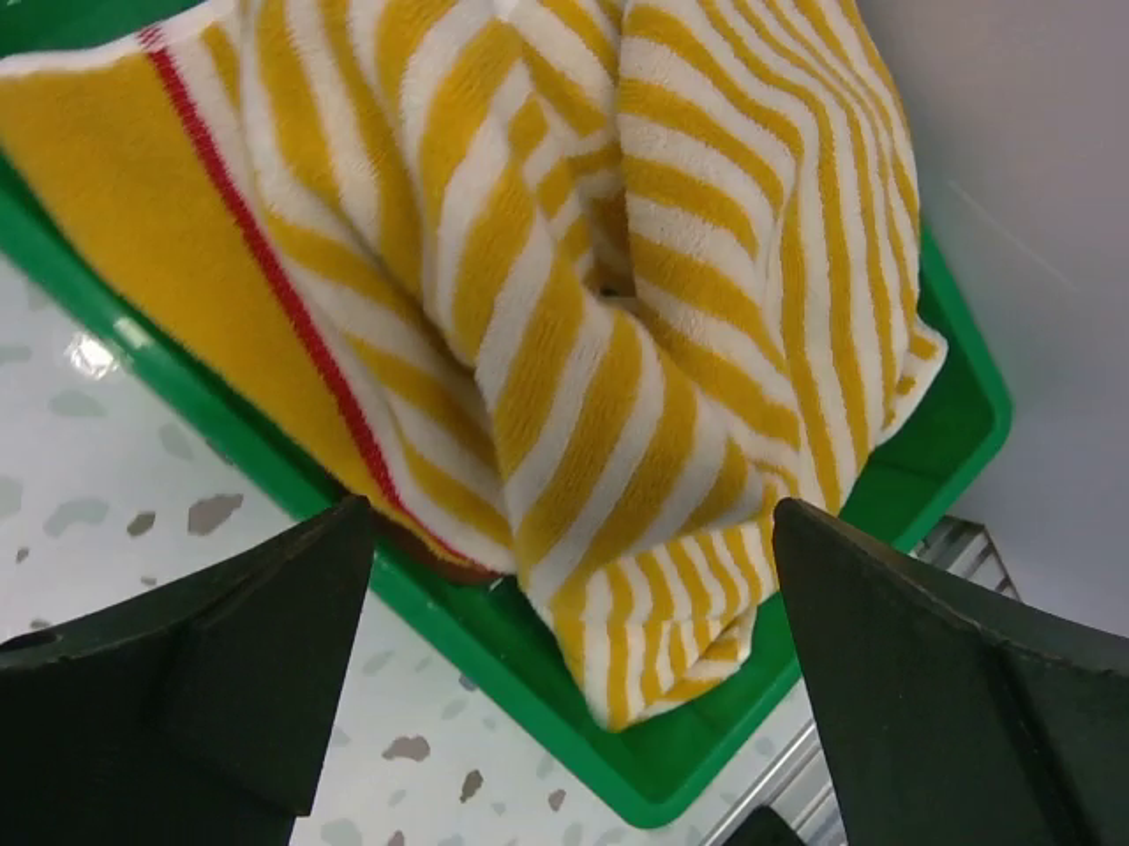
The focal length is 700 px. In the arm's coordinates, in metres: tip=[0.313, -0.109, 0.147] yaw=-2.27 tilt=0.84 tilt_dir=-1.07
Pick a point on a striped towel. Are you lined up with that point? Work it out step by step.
Striped towel: pixel (558, 265)
Spot straight below the gripper: (568, 515)
Gap right in the picture ≈ -0.006 m
Gap up in the picture ≈ 0.051 m
Picture right, in the arm's axes = (cos(yaw), sin(yaw)) = (cos(-2.27), sin(-2.27)) = (-0.644, -0.765)
Picture up, in the arm's axes = (-sin(yaw), cos(yaw)) = (0.765, -0.644)
Move = gap right × picture right + gap up × picture up = -0.006 × (-0.644, -0.765) + 0.051 × (0.765, -0.644) = (0.043, -0.028) m
Target = tip + move = (0.313, -0.109) + (0.043, -0.028) = (0.356, -0.137) m
Distance to move = √(0.043² + (-0.028)²) = 0.051 m
Lined up (within 0.02 m)? 0.051 ≥ 0.02, so no
